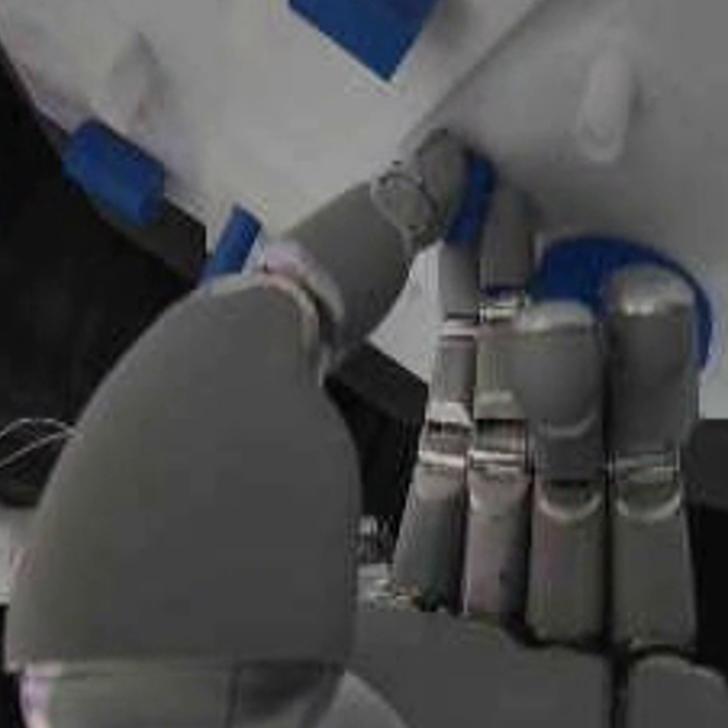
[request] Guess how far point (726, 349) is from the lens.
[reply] Roughly 107 millimetres.
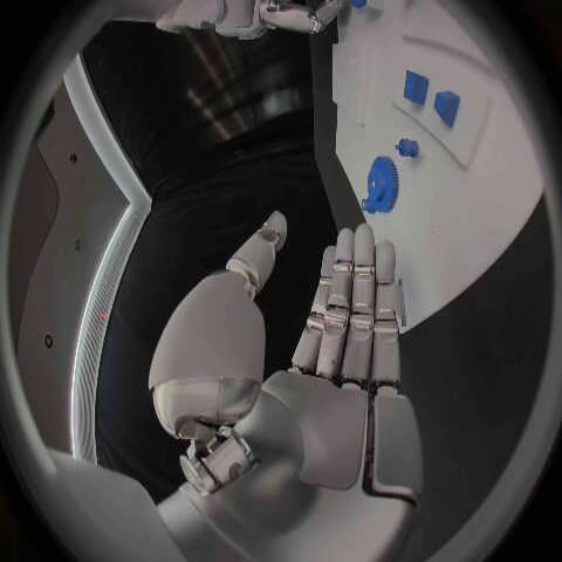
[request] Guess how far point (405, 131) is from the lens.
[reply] Roughly 108 millimetres.
